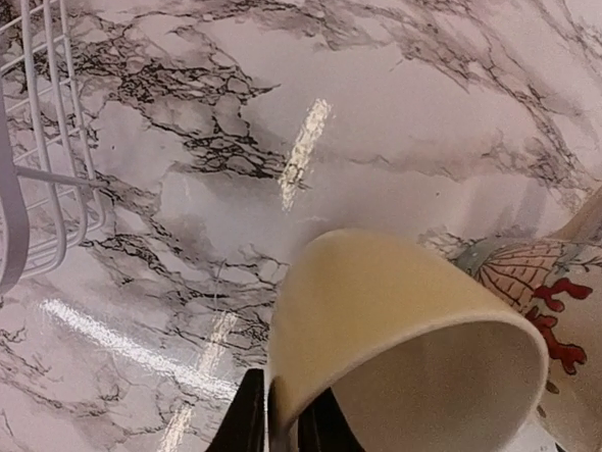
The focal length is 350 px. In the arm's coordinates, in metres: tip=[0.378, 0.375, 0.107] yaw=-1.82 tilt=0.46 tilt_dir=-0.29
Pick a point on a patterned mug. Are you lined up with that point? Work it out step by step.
Patterned mug: at (552, 279)
Going straight down, the gripper lands at: (276, 382)
Gap right in the picture ≈ 0.109 m
Gap up in the picture ≈ 0.022 m
Picture right, in the arm's axes = (cos(yaw), sin(yaw)) = (cos(-1.82), sin(-1.82)) = (-0.247, -0.969)
Picture up, in the arm's axes = (-sin(yaw), cos(yaw)) = (0.969, -0.247)
Move = gap right × picture right + gap up × picture up = 0.109 × (-0.247, -0.969) + 0.022 × (0.969, -0.247) = (-0.006, -0.111) m
Target = tip + move = (0.378, 0.375) + (-0.006, -0.111) = (0.372, 0.264) m
Distance to move = √((-0.006)² + (-0.111)²) = 0.111 m
Lined up (within 0.02 m)? 0.111 ≥ 0.02, so no
